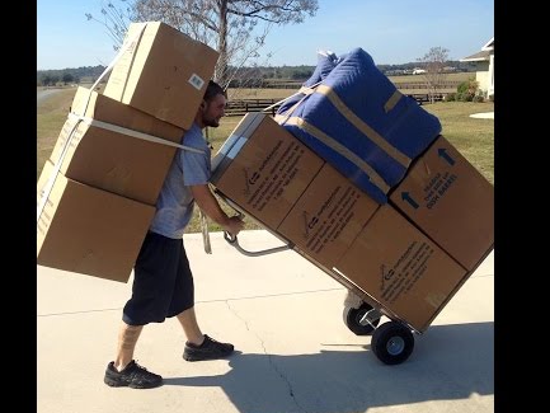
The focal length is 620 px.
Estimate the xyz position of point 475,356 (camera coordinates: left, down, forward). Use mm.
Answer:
(-1221, 912, 3821)

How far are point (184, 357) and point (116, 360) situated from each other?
18.1 inches

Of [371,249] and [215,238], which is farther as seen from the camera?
[215,238]

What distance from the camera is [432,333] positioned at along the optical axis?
4.19 metres

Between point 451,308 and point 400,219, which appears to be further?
point 451,308

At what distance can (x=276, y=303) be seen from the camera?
4620mm

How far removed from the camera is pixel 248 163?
3.06 meters

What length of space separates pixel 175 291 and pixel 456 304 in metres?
2.25

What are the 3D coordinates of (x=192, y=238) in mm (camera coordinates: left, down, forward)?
(841, 323, 6336)

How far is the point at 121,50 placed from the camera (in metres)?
3.15

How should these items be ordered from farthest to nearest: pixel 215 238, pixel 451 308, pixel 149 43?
pixel 215 238, pixel 451 308, pixel 149 43

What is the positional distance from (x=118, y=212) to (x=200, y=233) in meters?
3.71

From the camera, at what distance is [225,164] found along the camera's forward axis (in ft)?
10.2

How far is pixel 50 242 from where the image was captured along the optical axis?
2.87 metres

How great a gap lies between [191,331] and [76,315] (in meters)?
1.08

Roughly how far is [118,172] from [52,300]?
2118 millimetres

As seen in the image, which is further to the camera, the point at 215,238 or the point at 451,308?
the point at 215,238

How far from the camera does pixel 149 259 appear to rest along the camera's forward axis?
3221mm

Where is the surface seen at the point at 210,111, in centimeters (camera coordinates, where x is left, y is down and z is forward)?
(33, -49, 320)

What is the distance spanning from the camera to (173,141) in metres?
2.99

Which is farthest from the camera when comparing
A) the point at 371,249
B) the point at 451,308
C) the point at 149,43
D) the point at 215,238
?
the point at 215,238

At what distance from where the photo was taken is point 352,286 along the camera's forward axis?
354cm

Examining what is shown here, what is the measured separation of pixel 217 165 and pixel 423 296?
1387 millimetres
